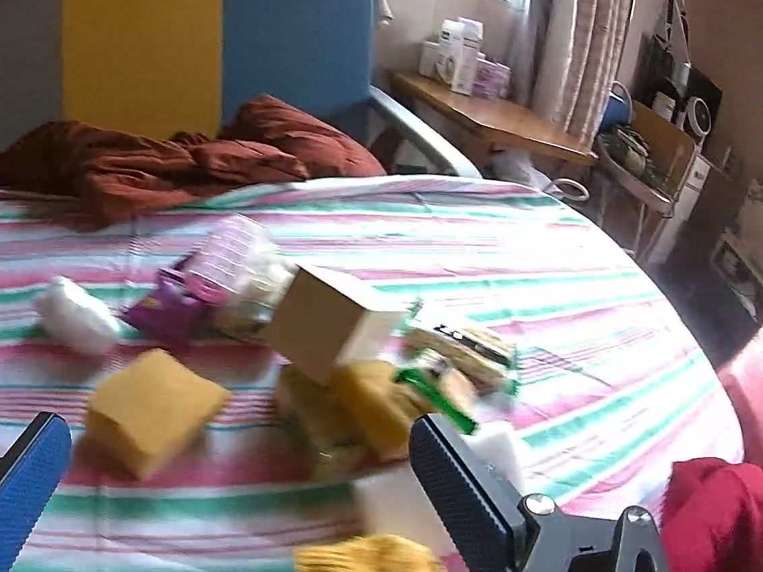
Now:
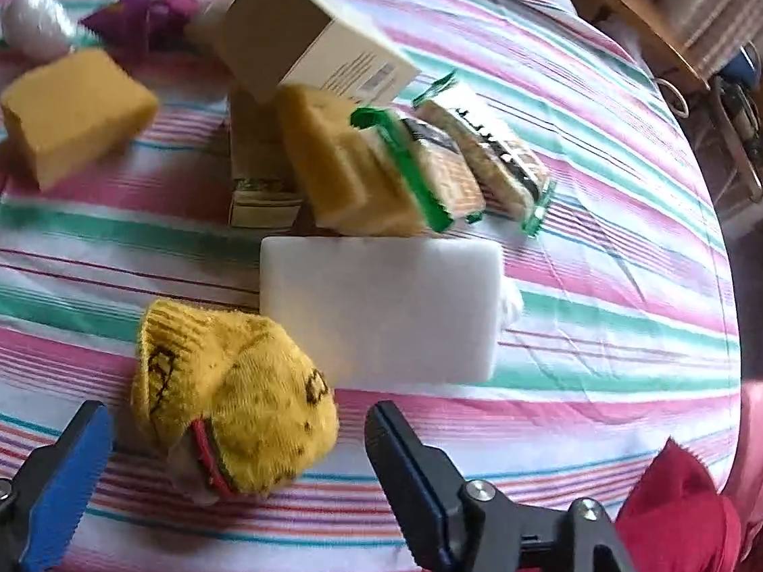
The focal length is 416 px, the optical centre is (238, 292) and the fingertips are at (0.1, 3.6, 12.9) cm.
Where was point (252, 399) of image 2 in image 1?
out of view
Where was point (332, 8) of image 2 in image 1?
[362, 299]
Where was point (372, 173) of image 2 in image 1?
[412, 411]
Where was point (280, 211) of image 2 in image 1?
[350, 459]
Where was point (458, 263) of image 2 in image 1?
[490, 449]
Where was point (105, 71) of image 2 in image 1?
[177, 372]
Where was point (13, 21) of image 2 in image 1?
[58, 318]
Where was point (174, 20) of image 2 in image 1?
[203, 310]
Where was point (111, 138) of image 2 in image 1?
[197, 430]
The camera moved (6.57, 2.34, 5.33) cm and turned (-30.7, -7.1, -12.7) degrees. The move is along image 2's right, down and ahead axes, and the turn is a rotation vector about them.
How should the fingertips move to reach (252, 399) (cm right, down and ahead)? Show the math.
Same point in image 1: out of view, so can't triangulate
Depth ≈ 12.0 cm
Right of the camera = (x − centre x) × depth ÷ focal length = (252 − 238) × 12.0 ÷ 416 = 0.4 cm
Down from the camera = (y − centre y) × depth ÷ focal length = (399 − 292) × 12.0 ÷ 416 = 3.1 cm
From the fingertips = (right, down, depth) − fingertips = (0.4, 3.1, 12.0) − (0.1, 3.6, 12.9) = (0.3, -0.5, -0.9) cm
Between the fingers? yes
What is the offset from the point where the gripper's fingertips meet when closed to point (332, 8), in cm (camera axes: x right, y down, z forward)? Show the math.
Same point in image 1: (362, 299)
Lens distortion: too large to triangulate
Depth ≈ 13.6 cm
Right of the camera ≈ 3.8 cm
Down from the camera ≈ -11.4 cm
From the fingertips = (right, down, depth) − fingertips = (3.8, -11.4, 13.6) − (0.1, 3.6, 12.9) = (3.7, -15.0, 0.7) cm
Between the fingers? no
